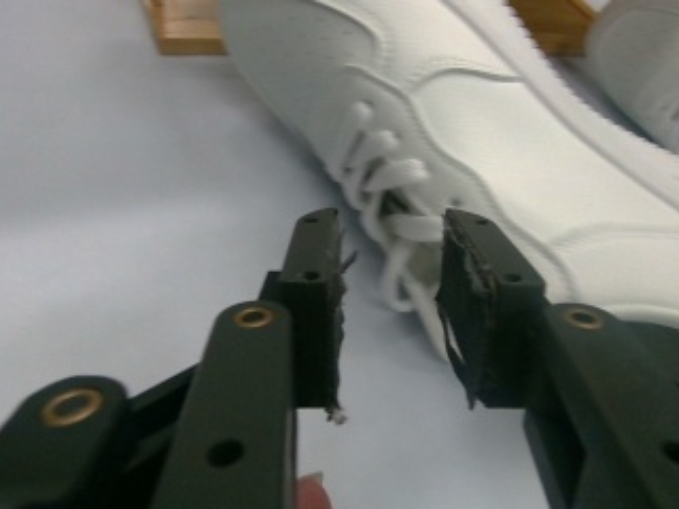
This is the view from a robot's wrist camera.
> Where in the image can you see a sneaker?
(508, 138)
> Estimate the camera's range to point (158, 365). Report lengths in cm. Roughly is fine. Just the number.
16
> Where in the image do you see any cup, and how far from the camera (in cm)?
Cup not visible.
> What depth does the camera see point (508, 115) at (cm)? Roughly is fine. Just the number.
16
